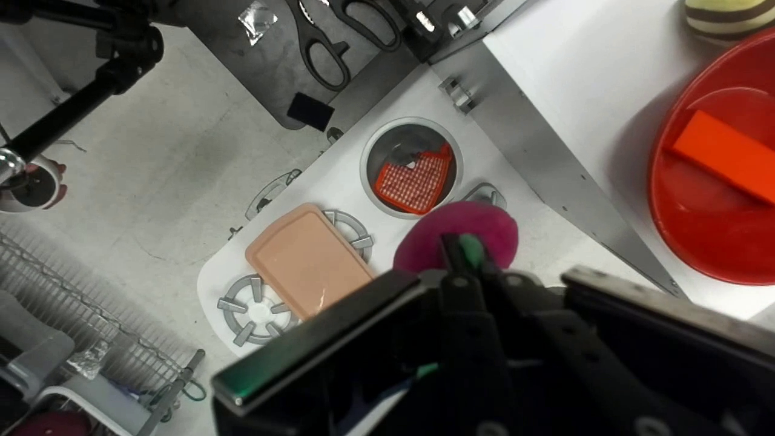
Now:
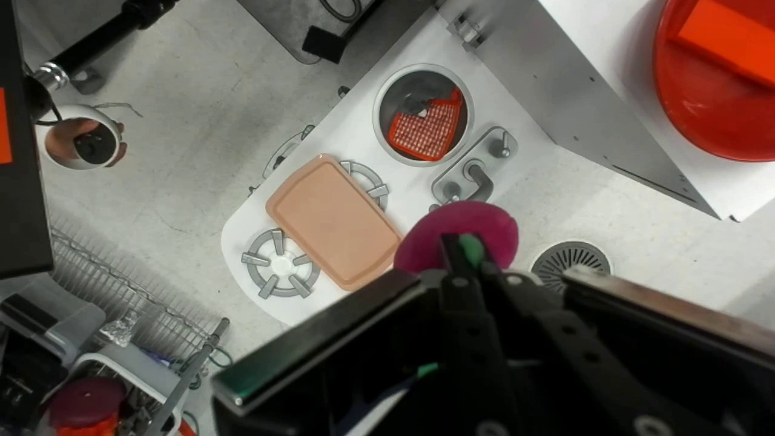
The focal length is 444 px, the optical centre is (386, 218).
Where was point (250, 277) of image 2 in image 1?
[226, 323]
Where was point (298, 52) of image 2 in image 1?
[282, 117]
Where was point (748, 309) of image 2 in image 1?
hidden
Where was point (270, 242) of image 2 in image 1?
[248, 288]
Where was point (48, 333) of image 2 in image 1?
[11, 365]
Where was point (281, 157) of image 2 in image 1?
[264, 200]
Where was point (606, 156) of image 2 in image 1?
[595, 234]
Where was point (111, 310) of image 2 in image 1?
[80, 339]
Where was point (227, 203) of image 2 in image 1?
[209, 233]
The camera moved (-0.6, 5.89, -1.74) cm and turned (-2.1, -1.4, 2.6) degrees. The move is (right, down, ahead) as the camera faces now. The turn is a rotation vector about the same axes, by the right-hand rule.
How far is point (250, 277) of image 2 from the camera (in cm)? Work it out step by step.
In image 1: (226, 323)
Lens distortion: small
Corrected for the turn = (226, 323) rotated by (2.1, 1.4, -2.6) degrees = (244, 312)
Disparity in y = 312 - 277 = 35 px
Pixels from centre = 312 - 218 = 94 px
Depth = (focal length × move down - pixels from centre × move ahead) / disparity = (444 × 5.89 - 94 × (-1.74)) / 35 = (2615.16 - (-163.56)) / 35 = 2778.72 / 35 = 79.4 cm
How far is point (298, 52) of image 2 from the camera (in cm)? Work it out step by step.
In image 1: (282, 117)
Lens distortion: small
Corrected for the turn = (282, 117) rotated by (2.1, 1.4, -2.6) degrees = (288, 105)
Disparity in y = 105 - 52 = 53 px
Pixels from centre = 105 - 218 = -113 px
Depth = (focal length × move down - pixels from centre × move ahead) / disparity = (444 × 5.89 - (-113) × (-1.74)) / 53 = (2615.16 - 196.62) / 53 = 2418.54 / 53 = 45.6 cm
